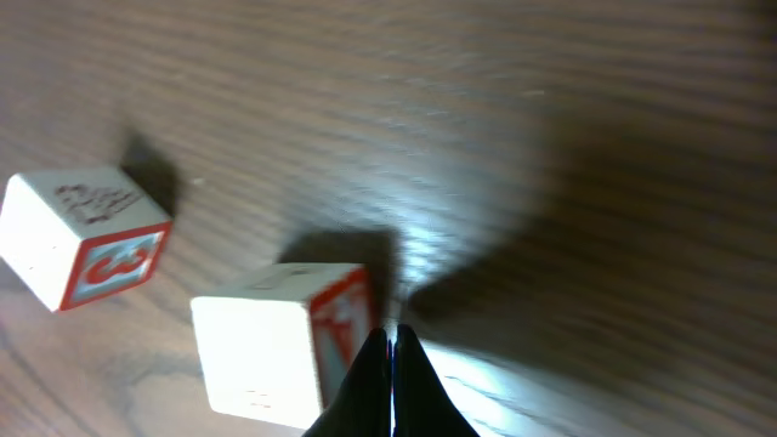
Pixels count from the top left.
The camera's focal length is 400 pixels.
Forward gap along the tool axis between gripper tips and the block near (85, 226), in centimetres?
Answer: 2.5 cm
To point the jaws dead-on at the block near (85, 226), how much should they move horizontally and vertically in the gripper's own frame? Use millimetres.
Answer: left: 83 mm, up: 24 mm
